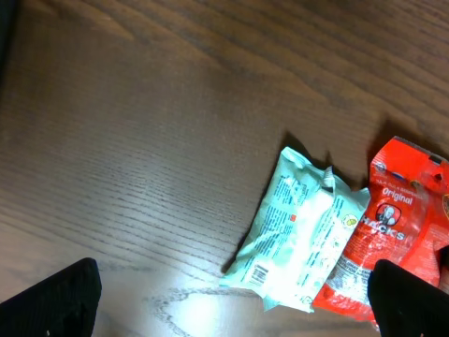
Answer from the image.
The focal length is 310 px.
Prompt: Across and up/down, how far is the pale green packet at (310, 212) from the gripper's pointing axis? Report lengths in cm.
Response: 6.1 cm to the right / 6.2 cm down

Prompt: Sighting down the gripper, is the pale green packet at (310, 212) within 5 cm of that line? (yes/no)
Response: No

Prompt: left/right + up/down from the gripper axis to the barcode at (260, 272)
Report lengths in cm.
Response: 2.4 cm to the right / 11.5 cm down

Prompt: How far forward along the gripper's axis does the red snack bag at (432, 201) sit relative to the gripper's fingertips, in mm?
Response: 131 mm

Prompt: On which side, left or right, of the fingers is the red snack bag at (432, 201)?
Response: Right

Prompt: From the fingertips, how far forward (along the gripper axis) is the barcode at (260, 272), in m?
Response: 0.117 m

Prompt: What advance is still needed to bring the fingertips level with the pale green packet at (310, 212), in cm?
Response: 12.8 cm

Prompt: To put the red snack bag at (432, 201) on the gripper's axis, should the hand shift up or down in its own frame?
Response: Down

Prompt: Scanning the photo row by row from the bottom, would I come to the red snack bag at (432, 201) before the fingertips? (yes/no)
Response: No

